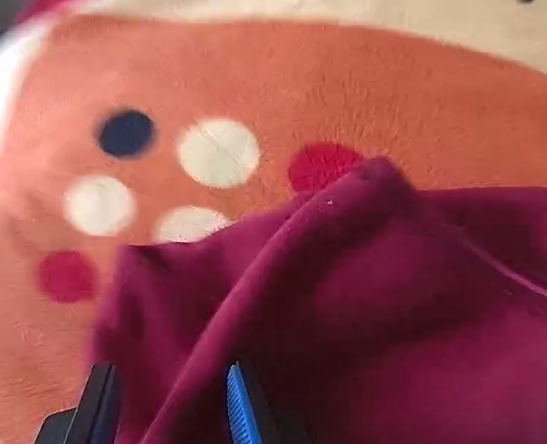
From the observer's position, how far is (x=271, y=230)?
0.16m

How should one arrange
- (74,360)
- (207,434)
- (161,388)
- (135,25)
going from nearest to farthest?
(207,434) → (161,388) → (74,360) → (135,25)

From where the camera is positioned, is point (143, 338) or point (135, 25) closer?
point (143, 338)

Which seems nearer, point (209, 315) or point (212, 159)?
point (209, 315)

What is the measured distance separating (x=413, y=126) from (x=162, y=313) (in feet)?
0.39

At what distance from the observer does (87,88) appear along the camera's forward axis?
0.23m

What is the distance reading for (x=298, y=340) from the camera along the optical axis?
12.8 centimetres

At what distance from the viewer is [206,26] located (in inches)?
9.08

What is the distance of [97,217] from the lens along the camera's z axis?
0.658 feet

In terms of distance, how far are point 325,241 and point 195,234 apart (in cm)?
7.3

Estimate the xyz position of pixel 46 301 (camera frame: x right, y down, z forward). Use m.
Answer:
(-0.101, 0.035, 0.183)

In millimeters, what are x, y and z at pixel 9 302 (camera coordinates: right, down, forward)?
(-122, 37, 184)

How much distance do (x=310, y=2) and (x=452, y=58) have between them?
0.260 ft

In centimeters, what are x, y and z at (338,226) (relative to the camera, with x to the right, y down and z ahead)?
(1.9, 0.1, 13.1)

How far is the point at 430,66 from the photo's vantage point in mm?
183

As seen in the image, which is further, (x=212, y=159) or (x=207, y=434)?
(x=212, y=159)

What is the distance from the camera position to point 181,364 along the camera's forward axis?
14.8 centimetres

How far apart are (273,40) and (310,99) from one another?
45mm

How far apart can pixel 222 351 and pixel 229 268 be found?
0.148ft

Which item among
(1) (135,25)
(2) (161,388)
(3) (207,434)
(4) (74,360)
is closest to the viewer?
(3) (207,434)

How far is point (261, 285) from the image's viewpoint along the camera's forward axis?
0.417 ft

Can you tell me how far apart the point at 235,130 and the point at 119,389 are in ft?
0.40

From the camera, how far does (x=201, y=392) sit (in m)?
0.12
